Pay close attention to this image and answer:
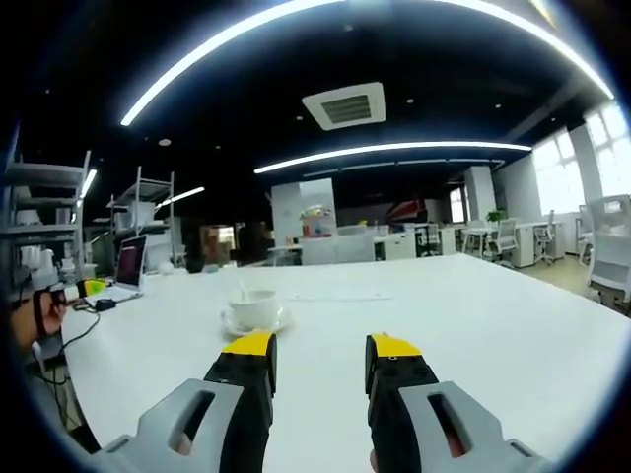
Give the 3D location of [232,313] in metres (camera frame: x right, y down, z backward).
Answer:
(-0.158, 0.135, -0.332)

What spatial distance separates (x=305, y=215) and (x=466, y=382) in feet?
13.968

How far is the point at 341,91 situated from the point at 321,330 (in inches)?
92.67

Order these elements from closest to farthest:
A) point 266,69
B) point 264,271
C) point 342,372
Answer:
point 342,372 < point 264,271 < point 266,69

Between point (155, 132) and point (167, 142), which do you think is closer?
point (155, 132)

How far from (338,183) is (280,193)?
1.703 metres

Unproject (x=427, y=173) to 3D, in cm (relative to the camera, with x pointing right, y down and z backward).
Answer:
(292.5, -176.3, -498.8)

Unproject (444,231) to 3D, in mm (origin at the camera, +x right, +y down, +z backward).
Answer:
(3285, -191, -4854)

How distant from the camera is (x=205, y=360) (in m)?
0.253

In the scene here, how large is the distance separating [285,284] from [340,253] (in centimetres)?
54.9

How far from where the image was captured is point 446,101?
206.5cm

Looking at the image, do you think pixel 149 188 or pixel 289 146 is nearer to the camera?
pixel 149 188

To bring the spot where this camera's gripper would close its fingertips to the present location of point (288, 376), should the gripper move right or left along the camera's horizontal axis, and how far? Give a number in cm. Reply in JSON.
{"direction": "left", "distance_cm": 5.3}

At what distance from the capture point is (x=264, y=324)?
0.345 meters

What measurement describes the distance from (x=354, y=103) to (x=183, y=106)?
2.156 metres

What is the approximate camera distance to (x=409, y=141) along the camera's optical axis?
3487 millimetres

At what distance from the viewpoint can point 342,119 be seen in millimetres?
2521

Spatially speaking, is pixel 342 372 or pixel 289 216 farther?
pixel 289 216

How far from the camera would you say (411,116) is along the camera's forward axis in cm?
261.6

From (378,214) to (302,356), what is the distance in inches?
203.39

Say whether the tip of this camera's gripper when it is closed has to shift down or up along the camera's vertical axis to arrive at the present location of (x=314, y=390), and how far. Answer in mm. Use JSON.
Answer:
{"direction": "down", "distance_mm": 124}

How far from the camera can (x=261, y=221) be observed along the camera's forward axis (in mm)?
5718

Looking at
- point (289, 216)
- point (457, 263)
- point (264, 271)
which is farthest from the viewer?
point (289, 216)

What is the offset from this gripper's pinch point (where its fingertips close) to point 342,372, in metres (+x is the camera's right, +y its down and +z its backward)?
(0.017, 0.119, -0.101)

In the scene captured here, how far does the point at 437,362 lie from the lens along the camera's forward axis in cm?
20.7

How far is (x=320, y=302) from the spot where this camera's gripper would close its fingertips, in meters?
0.421

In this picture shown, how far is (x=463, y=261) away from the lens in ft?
2.493
